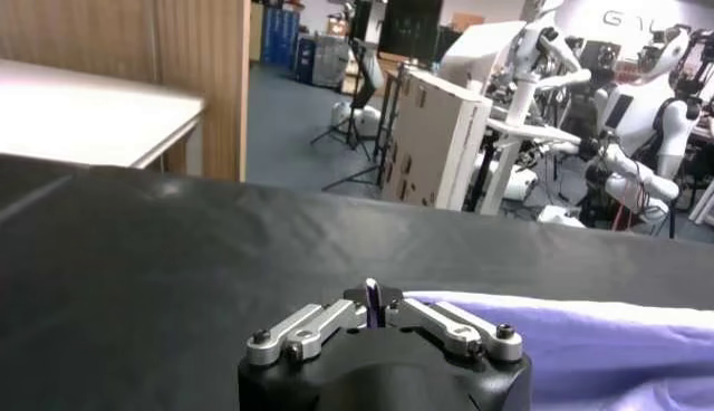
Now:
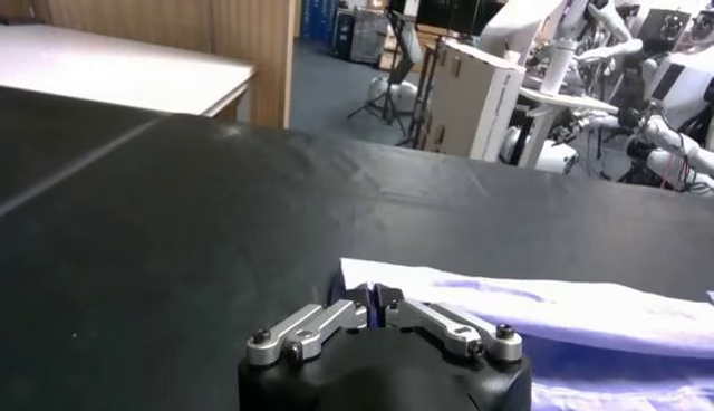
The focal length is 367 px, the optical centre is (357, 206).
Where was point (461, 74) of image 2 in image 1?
[426, 104]
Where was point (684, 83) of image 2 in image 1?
[634, 112]
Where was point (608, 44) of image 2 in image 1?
[558, 72]
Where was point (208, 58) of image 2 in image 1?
[152, 90]
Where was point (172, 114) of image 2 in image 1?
[92, 167]
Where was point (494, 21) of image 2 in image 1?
[453, 50]
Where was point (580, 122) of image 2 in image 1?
[541, 148]
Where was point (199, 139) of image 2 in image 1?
[124, 201]
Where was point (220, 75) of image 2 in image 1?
[164, 111]
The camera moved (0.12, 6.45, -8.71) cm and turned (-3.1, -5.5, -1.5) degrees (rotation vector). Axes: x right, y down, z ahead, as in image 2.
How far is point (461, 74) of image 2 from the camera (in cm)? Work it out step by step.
Match in image 1: (426, 104)
Lens distortion: small
With the camera's turn undone = (426, 104) rotated by (3.1, 5.5, 1.5) degrees = (468, 82)
Disparity in y = 82 - 74 = 8 px, too small to triangulate
Depth ≈ 153.9 cm
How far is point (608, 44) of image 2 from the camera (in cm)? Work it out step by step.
Match in image 1: (558, 72)
Lens distortion: small
With the camera's turn undone = (558, 72) rotated by (3.1, 5.5, 1.5) degrees = (616, 46)
Disparity in x = 616 - 608 = 8 px, too small to triangulate
Depth ≈ 256.7 cm
